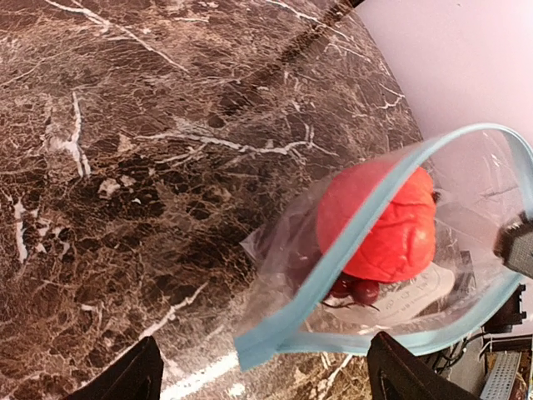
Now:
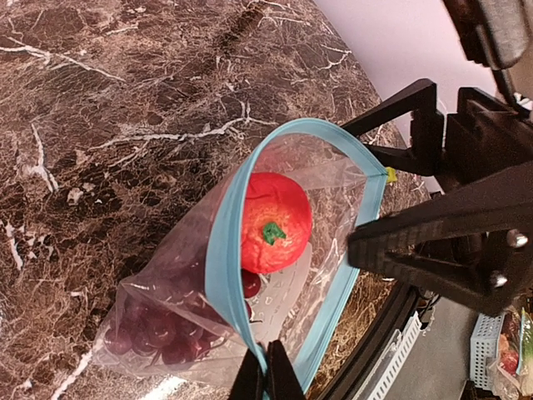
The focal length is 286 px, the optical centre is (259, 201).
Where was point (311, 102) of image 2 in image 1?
[369, 139]
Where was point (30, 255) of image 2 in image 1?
[38, 247]
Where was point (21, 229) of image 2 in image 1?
[33, 213]
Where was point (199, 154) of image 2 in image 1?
[259, 171]
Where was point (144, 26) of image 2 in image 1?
[215, 21]
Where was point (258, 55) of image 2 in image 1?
[324, 80]
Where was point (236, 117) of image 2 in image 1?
[299, 139]
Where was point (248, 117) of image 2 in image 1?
[311, 143]
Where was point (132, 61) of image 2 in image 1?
[198, 53]
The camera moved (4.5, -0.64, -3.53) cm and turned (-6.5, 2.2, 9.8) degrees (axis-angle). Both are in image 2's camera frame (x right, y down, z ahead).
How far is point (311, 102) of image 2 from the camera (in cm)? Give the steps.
In image 1: (369, 139)
Lens distortion: too large to triangulate
Depth by eye ≈ 42.0 cm
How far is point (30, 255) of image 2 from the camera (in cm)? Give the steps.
In image 1: (38, 247)
Lens distortion: too large to triangulate
Depth by eye ≈ 17.6 cm
